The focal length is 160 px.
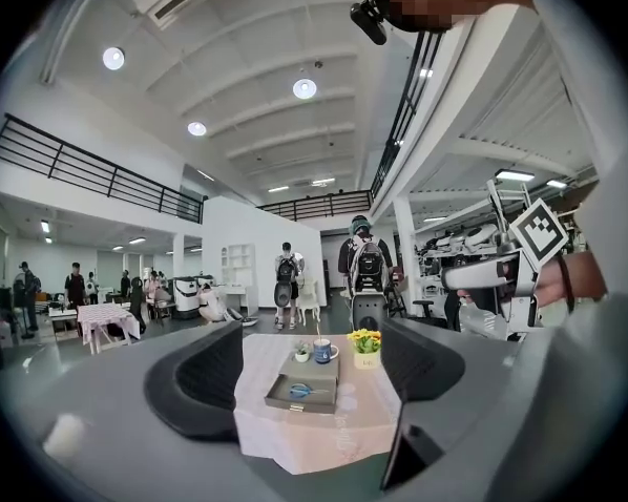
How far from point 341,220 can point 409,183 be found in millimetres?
3268

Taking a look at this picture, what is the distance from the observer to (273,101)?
373.7 cm

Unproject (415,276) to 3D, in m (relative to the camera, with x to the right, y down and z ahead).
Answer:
(1.925, 0.506, 2.696)

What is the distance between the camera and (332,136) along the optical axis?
5329 mm

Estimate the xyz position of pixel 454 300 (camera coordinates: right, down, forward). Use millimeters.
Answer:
(1285, 474, 1142)

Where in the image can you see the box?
(300,404)

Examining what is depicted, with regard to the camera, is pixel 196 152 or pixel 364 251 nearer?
pixel 364 251

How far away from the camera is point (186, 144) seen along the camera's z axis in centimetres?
375.8

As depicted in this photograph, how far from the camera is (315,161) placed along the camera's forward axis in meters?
6.794

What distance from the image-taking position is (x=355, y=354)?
2.015ft

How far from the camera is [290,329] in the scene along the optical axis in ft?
9.300

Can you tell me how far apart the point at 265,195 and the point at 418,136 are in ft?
28.777

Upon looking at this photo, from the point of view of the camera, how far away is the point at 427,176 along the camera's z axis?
259.0 centimetres

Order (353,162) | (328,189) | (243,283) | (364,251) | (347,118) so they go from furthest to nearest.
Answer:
(328,189) → (353,162) → (347,118) → (243,283) → (364,251)

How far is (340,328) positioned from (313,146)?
660.4cm

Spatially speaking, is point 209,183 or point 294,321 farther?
point 209,183

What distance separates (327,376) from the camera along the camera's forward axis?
1.689 feet

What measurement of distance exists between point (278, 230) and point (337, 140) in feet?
15.052
